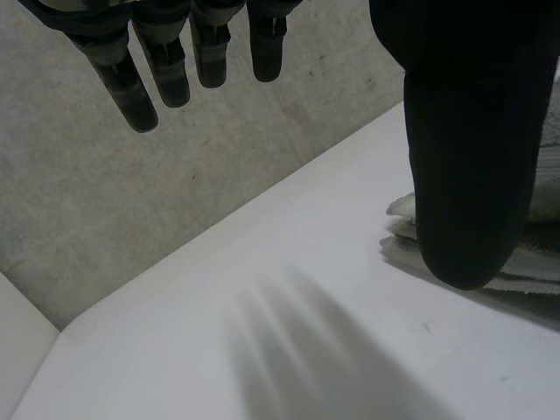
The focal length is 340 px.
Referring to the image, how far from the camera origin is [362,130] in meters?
0.721

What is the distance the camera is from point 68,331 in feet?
1.923

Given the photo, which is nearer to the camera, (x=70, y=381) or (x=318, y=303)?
(x=318, y=303)

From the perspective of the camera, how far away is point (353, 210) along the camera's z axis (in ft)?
1.391

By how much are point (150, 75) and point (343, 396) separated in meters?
0.590

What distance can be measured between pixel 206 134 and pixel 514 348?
0.584 m

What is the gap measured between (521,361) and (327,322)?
131 mm

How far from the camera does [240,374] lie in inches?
10.53

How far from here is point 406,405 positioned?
17.8 centimetres

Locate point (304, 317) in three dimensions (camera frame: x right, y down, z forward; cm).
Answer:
(2.0, 8.8, 29.0)

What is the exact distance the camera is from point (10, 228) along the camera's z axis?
0.580 metres

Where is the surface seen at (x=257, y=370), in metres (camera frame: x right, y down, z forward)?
(-0.018, 0.121, 0.262)

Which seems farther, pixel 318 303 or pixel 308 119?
pixel 308 119

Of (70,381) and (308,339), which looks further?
(70,381)

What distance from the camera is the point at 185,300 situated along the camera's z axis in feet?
1.454

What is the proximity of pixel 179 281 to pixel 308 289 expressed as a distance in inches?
10.38

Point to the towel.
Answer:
(533, 262)

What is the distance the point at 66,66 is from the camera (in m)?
0.561
